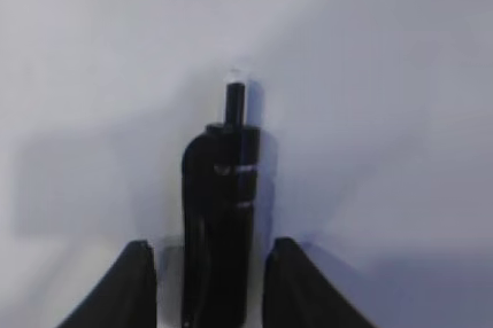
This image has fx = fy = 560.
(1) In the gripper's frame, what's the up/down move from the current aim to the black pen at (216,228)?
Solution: 8 mm up
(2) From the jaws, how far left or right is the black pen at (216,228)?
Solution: 2 mm right
